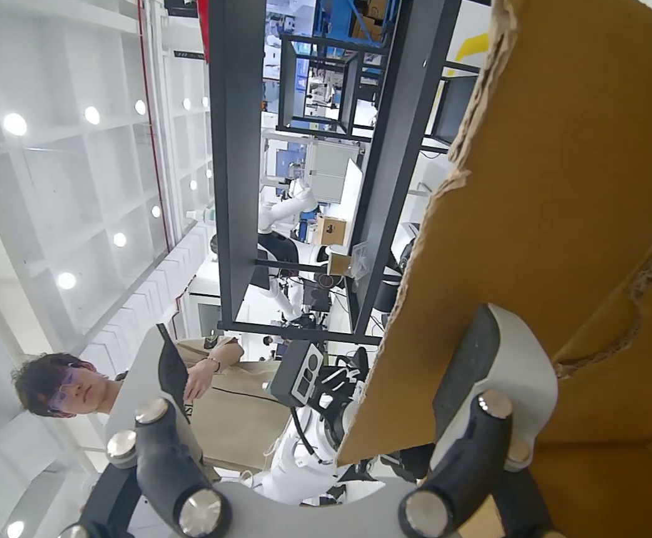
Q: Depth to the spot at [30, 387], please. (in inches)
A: 31.3
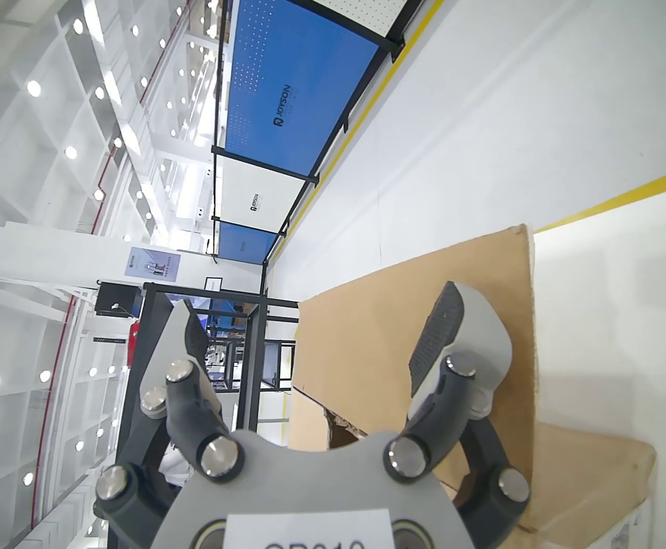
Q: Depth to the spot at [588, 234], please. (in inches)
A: 7.6
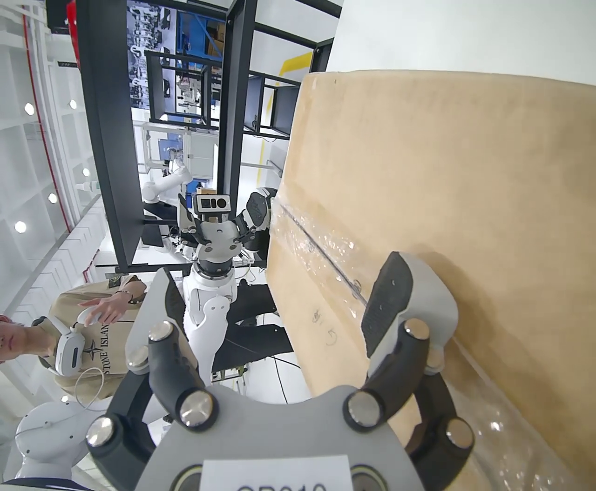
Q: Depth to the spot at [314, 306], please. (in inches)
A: 7.9
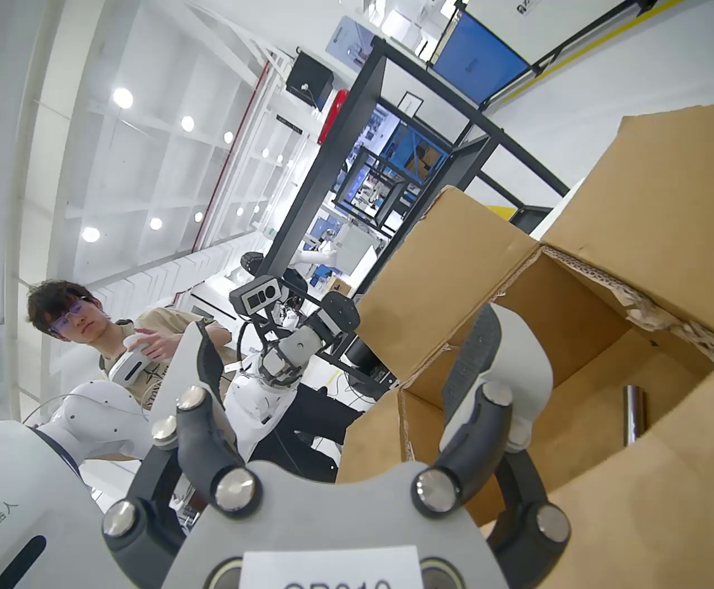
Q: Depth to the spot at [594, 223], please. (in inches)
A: 7.6
